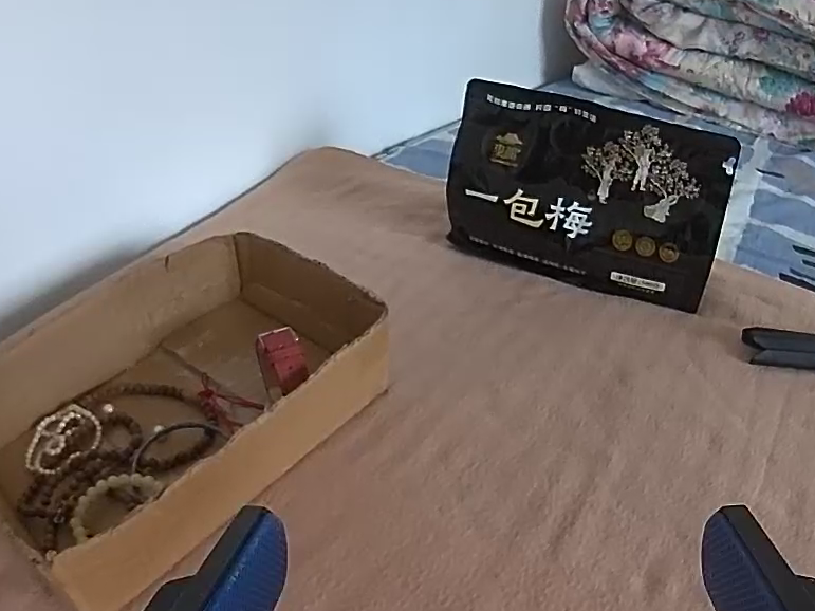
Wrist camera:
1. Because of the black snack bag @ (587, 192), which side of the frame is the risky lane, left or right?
right
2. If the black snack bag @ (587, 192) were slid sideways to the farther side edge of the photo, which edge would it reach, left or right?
left
